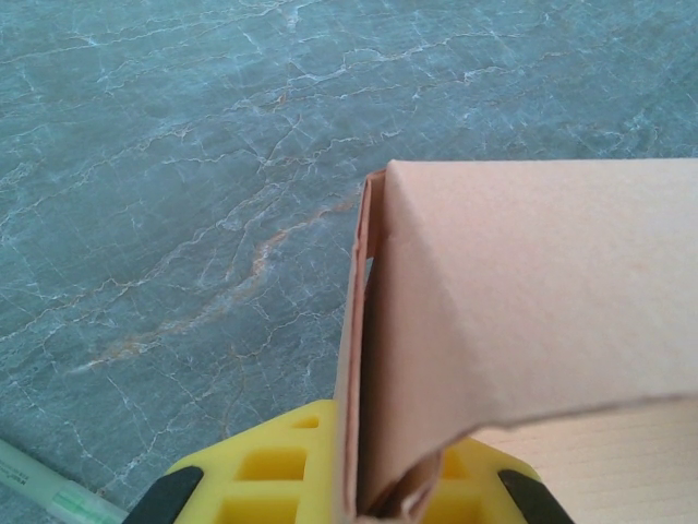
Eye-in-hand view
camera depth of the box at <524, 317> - 5.7cm
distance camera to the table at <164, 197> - 23.6cm
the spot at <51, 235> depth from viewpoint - 21.6cm
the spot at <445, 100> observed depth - 30.9cm
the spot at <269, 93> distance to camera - 28.3cm
